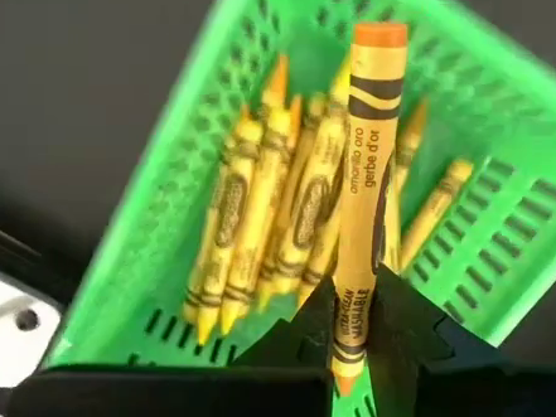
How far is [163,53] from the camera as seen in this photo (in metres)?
0.146

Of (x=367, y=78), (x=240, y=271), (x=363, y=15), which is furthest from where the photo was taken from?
(x=240, y=271)

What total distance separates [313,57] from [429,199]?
0.070m

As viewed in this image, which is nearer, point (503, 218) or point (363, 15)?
point (363, 15)

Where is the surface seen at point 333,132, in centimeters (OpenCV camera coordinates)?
(1.9, -2.6, 14.2)

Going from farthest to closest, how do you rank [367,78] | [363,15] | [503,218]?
[503,218] → [363,15] → [367,78]

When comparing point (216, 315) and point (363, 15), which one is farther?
point (216, 315)

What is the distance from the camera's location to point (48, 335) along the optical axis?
0.160m

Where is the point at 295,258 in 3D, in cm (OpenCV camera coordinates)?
(0.7, 1.9, 15.4)

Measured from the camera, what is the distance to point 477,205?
0.484 feet

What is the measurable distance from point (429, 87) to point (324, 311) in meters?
0.097

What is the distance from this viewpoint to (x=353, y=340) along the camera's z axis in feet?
0.295

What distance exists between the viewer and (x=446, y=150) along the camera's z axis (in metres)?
0.156

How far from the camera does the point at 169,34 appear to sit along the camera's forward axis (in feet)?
0.471

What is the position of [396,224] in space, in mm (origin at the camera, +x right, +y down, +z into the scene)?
(45, 6, 152)

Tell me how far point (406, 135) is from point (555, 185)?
2.03 inches

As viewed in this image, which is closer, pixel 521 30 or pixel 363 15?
pixel 363 15

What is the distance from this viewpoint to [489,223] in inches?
5.43

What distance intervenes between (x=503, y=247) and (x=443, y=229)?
30 millimetres

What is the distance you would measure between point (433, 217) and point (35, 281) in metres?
0.156

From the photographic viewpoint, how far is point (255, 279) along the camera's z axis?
6.40 inches

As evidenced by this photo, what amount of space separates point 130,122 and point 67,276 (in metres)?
0.069

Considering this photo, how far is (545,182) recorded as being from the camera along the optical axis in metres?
0.124
